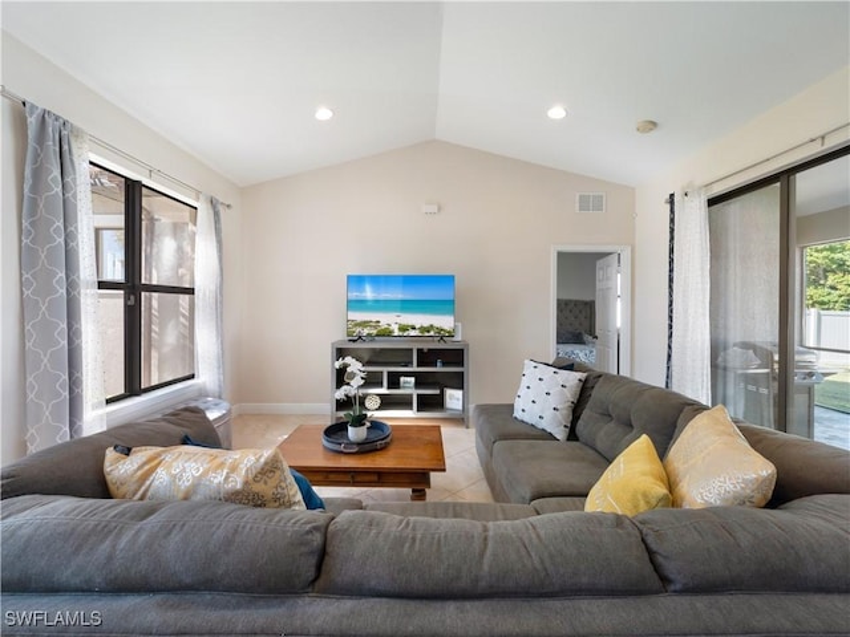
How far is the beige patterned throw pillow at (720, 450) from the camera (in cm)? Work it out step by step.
Edge pixels: (664, 468), (776, 468)
Actual size ≈ 31.8 cm
Size in pixels = 776 - 664 = 112 px
Focal length ≈ 380 px
Depth = focal length · actual size / size in pixels = 380 · 31.8 / 112 = 107.9 cm
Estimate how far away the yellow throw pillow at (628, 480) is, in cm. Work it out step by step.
Edge pixels: (585, 500), (673, 500)
Actual size ≈ 25.6 cm
Size in pixels = 673 - 585 = 88 px
Depth = focal length · actual size / size in pixels = 380 · 25.6 / 88 = 110.5 cm
